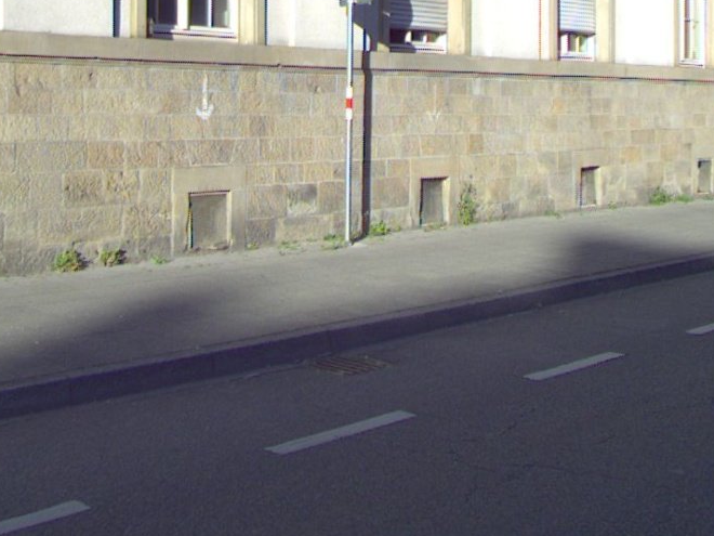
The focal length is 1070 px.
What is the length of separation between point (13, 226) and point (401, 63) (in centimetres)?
481

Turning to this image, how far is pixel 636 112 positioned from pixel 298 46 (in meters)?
6.52

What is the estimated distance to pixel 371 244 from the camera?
34.2ft

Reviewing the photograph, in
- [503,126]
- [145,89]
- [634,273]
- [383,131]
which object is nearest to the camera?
[145,89]

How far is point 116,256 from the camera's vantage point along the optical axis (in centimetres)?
898

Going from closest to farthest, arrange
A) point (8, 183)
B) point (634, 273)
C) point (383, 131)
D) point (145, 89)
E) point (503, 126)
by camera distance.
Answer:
point (8, 183)
point (145, 89)
point (634, 273)
point (383, 131)
point (503, 126)

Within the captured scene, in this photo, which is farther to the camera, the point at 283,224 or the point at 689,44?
the point at 689,44

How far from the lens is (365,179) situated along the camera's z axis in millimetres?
11204

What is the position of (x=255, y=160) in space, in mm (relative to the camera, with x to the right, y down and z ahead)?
(-959, -961, 10088)

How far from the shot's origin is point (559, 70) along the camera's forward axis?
13.6 metres

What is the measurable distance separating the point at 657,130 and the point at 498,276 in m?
7.44

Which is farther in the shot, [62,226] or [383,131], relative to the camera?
[383,131]

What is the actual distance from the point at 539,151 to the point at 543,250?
3267 mm

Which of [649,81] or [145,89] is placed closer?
[145,89]

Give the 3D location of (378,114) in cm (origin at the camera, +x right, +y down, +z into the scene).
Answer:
(21, -154, 1125)

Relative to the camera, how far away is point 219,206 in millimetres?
10008

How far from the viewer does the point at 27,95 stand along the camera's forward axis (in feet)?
27.0

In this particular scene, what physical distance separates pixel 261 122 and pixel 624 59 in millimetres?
6556

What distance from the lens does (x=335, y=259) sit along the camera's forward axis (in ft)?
31.4

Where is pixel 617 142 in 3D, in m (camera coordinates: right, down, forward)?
(3.44, -1.63, 14.77)

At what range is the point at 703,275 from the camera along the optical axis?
10210 mm

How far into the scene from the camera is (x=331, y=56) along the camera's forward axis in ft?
34.8

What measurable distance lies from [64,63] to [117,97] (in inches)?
23.5
